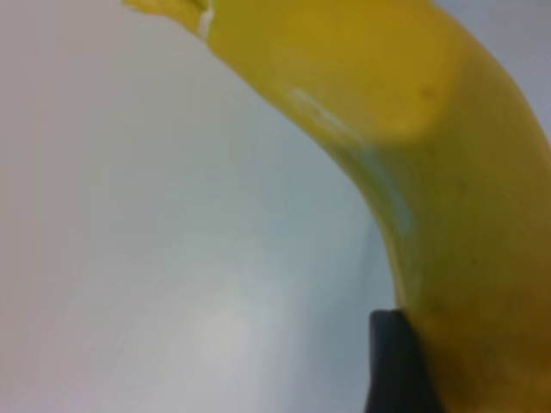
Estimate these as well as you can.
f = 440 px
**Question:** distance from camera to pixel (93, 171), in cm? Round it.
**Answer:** Around 23 cm.

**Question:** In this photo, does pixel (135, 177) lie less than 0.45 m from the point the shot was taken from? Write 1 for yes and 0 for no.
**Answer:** 1

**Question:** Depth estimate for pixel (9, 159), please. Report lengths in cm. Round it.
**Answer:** About 23 cm from the camera.

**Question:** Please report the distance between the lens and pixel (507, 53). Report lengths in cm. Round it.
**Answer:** 22 cm, roughly.

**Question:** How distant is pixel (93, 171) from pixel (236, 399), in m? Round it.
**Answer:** 0.14 m or so.

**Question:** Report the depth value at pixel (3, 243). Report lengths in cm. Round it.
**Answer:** Estimated at 23 cm.

